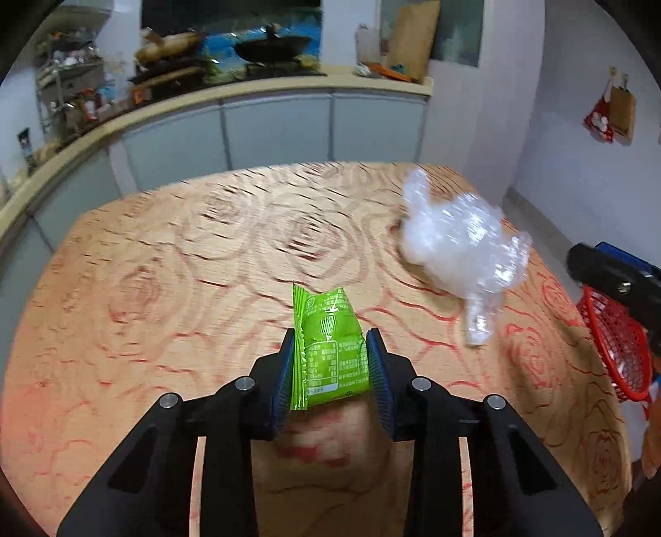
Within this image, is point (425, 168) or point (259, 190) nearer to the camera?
point (259, 190)

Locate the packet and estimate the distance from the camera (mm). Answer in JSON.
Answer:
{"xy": [330, 347], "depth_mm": 100}

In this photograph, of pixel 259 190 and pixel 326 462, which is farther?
pixel 259 190

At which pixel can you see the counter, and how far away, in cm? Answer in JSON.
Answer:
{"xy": [165, 298], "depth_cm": 17.2}

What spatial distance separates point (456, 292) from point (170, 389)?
0.658ft

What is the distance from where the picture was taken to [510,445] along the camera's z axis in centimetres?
4.4

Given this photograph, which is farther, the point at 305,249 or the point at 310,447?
the point at 305,249

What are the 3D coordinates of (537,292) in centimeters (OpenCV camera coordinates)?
(20.1, 1.7, 18.6)

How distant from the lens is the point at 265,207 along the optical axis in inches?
10.14

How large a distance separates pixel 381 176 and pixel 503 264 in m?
0.216

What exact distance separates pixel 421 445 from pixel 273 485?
0.092 m

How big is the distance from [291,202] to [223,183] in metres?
0.109

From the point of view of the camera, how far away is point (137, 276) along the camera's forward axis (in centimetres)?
18.6

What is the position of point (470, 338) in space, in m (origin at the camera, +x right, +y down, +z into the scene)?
(0.095, 0.043, 0.151)

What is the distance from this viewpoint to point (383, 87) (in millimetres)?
702

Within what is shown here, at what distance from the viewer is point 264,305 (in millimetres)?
173

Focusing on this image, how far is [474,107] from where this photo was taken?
57.5cm

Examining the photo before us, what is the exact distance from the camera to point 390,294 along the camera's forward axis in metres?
0.183

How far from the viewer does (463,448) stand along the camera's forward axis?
0.362ft
